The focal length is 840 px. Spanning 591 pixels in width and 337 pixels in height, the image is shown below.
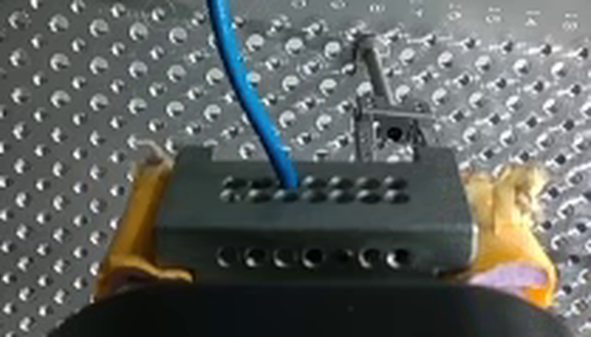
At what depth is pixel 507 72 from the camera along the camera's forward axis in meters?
0.442

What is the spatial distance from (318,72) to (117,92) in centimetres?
10.6

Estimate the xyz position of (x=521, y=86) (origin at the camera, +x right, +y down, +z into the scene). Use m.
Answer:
(0.120, -0.043, 0.445)

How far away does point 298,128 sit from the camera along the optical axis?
45.5 centimetres

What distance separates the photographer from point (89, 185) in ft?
1.534

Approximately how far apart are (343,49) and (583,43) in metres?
0.125

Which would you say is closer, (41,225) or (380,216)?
(380,216)

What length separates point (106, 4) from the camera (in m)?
0.428

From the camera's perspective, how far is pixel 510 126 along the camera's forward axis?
45.4 cm

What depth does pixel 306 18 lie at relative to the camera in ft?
1.413

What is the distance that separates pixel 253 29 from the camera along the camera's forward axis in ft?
1.421

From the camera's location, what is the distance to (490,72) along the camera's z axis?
1.450 ft

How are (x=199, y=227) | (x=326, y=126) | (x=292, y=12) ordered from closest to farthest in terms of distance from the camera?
(x=199, y=227) → (x=292, y=12) → (x=326, y=126)

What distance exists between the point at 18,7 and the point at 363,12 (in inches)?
6.86

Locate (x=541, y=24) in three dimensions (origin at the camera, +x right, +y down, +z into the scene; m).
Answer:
(0.127, -0.074, 0.432)

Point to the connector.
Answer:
(284, 165)

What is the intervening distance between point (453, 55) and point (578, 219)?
0.402 ft
